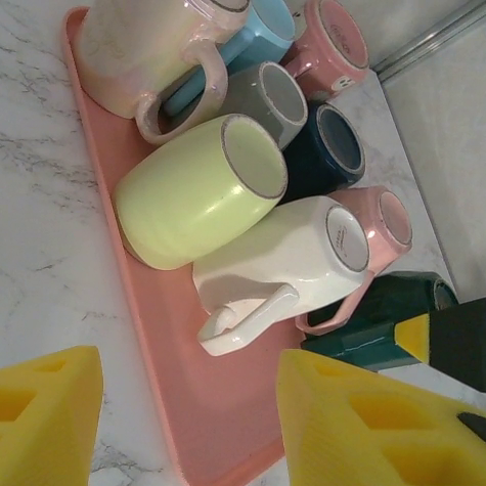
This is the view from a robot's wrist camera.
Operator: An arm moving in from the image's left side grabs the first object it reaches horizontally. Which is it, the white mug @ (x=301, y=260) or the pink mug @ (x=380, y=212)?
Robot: the white mug
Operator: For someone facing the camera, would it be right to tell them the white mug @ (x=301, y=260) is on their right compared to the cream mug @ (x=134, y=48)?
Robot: no
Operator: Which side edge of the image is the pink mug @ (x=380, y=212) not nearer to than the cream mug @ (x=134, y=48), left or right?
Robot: left
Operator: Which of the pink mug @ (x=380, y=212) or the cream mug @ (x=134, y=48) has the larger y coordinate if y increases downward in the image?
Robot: the pink mug
